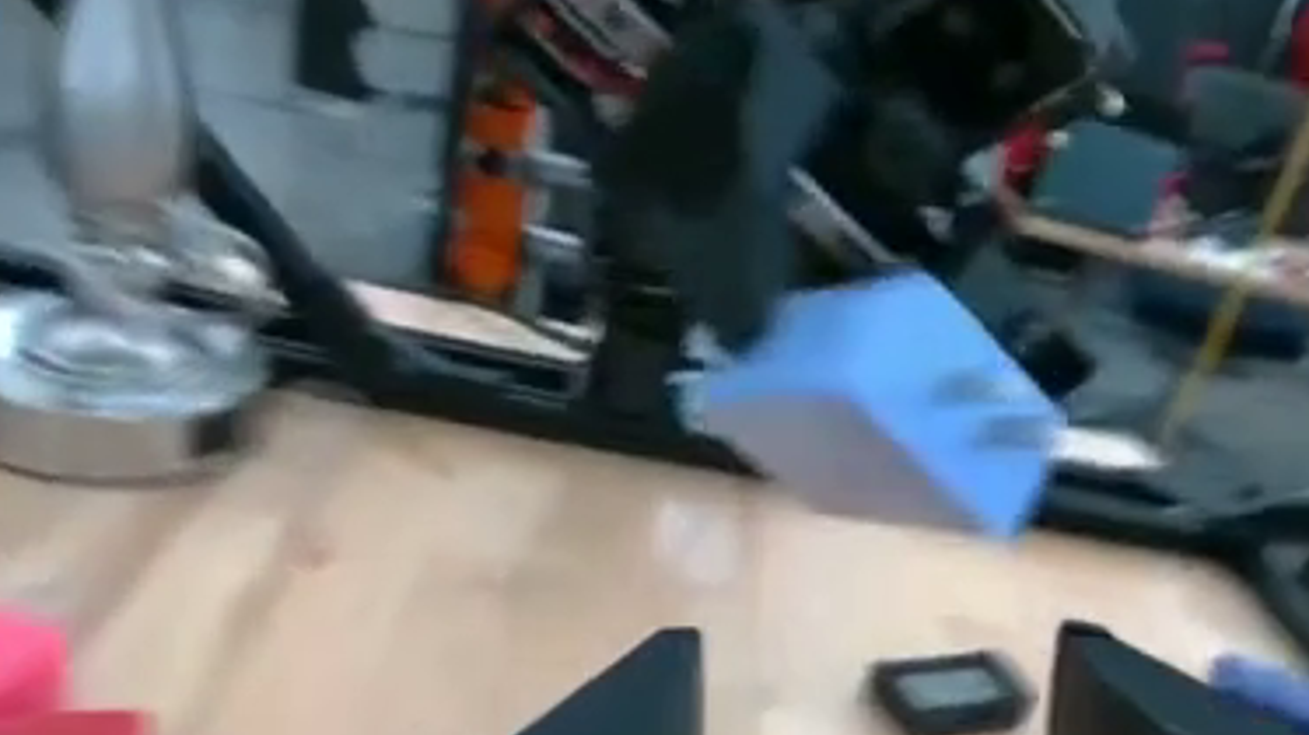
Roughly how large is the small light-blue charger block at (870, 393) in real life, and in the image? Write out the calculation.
Actual span ≈ 6.2 cm
Opposite edges: (774, 322), (1031, 511)
Span in pixels = sqrt((1031 - 774)^2 + (511 - 322)^2) = 319 px
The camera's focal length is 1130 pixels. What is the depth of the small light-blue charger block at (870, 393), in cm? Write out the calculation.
Depth = focal length * actual span / span in pixels = 1130 * 6.2 / 319 = 22.0 cm
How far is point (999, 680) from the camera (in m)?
0.457
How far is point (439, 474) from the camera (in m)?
0.522
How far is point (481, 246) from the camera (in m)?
2.342
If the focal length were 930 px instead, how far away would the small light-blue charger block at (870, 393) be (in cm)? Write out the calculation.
Depth = focal length * actual span / span in pixels = 930 * 6.2 / 319 = 18.1 cm
